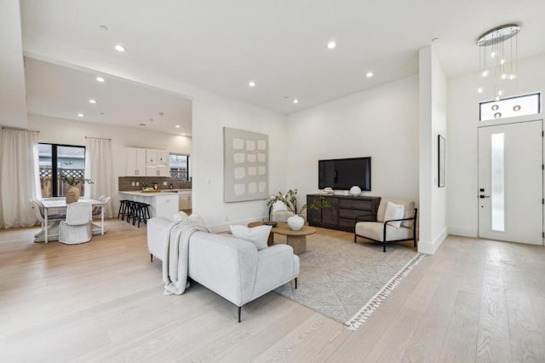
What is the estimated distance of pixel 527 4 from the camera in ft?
9.14

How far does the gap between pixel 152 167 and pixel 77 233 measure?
4.23 m

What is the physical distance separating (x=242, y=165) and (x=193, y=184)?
142cm

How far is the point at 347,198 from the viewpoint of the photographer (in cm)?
540

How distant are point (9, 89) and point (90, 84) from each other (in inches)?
50.2

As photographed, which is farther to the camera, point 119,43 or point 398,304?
point 119,43

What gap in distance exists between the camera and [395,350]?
5.57ft

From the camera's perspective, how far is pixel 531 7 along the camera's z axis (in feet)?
9.29

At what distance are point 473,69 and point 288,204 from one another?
506cm

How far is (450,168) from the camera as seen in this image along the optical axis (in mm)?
4965

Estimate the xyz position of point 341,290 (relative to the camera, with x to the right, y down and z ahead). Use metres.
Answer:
(0.80, 1.25, 2.61)

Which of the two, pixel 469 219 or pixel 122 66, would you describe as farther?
pixel 469 219

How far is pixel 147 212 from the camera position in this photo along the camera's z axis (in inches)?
256

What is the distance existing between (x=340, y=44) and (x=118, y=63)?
12.1 ft

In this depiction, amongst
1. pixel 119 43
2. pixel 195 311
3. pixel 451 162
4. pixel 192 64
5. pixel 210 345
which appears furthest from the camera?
pixel 451 162

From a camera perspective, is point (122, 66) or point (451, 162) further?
point (451, 162)

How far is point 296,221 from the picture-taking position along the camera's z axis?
12.5ft

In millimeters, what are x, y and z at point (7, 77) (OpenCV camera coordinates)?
(-3747, -1462, 3217)

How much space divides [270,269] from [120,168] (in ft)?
25.7

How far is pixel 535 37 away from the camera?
350 centimetres

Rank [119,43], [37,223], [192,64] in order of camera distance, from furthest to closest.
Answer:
1. [37,223]
2. [192,64]
3. [119,43]

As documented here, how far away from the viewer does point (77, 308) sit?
2289 mm

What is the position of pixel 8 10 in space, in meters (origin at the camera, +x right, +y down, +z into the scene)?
(-2.31, -1.50, 2.00)
